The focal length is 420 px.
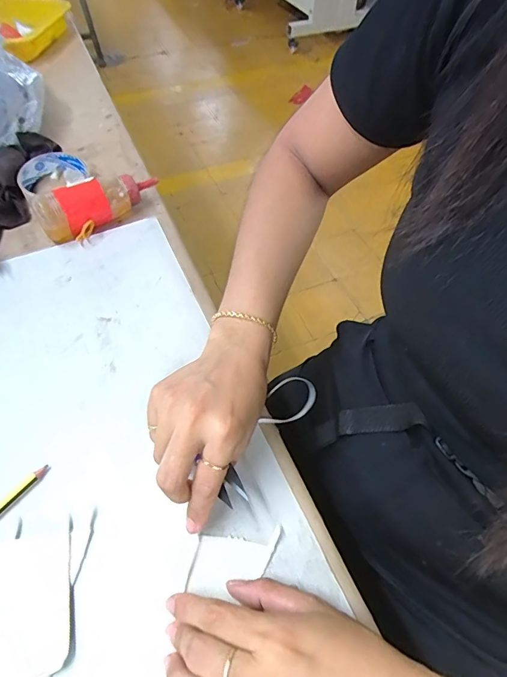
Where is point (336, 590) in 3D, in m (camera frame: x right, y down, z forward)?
(0.057, 0.173, 0.285)

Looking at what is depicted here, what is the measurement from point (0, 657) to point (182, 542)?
12.4 cm

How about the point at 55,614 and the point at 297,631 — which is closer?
the point at 297,631

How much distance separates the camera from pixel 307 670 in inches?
8.54

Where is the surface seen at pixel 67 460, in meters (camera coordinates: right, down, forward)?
(-0.146, 0.096, 0.327)

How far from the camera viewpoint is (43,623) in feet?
0.88

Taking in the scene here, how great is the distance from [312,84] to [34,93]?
2172mm

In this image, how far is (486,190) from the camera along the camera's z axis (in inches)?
7.57

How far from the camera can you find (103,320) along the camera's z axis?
0.41 meters

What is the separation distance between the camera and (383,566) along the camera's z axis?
38.1 cm

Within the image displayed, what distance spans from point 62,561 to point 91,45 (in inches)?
103.93

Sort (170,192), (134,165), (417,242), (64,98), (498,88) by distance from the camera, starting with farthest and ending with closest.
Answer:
(170,192) > (64,98) > (134,165) > (417,242) > (498,88)

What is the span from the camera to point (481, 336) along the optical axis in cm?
20.6

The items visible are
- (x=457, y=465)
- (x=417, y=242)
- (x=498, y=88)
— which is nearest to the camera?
(x=498, y=88)

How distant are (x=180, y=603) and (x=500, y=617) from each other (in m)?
0.26

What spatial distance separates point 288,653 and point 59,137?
640 mm

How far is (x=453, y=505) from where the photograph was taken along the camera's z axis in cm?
31.2

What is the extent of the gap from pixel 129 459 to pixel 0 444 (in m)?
0.11

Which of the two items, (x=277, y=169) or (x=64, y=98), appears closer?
(x=277, y=169)

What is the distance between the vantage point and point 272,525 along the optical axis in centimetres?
30.9

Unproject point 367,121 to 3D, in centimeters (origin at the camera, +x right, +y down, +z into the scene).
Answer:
(8.1, -15.3, 29.4)

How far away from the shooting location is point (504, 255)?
0.632 feet

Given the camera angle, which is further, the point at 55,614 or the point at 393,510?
the point at 393,510
